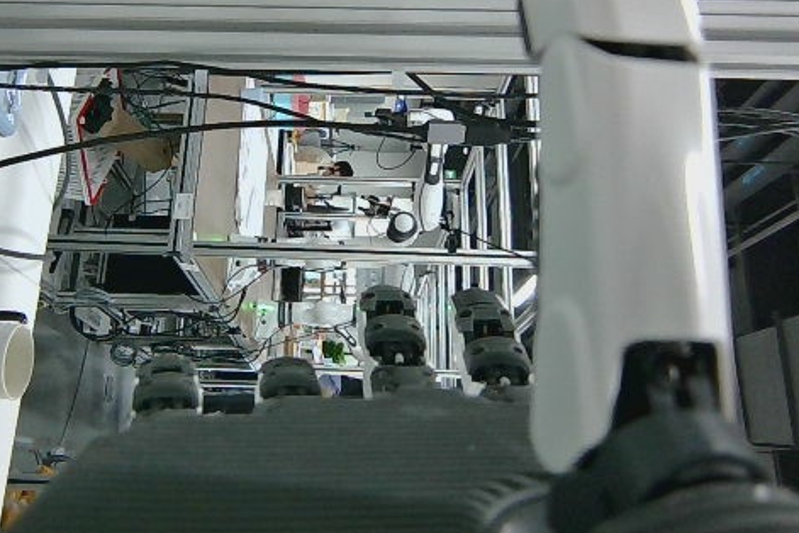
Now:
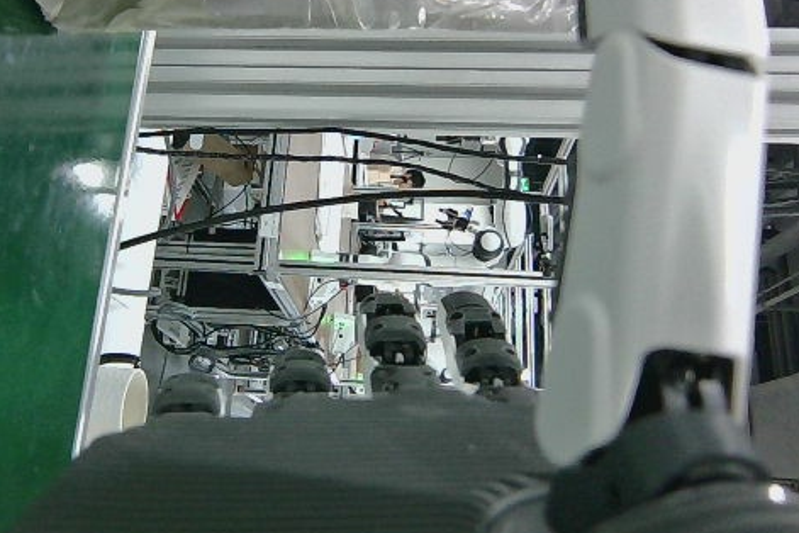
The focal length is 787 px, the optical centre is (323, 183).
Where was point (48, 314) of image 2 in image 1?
out of view
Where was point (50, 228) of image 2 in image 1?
out of view
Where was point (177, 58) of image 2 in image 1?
out of view
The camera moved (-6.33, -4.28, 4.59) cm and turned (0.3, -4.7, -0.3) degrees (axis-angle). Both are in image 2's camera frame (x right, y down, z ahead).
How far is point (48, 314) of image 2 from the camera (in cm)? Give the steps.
Same point in image 1: out of view, so can't triangulate
Estimated depth ~ 24.1 cm
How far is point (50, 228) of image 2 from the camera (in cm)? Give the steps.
Same point in image 1: out of view, so can't triangulate
Estimated depth ~ 24.0 cm
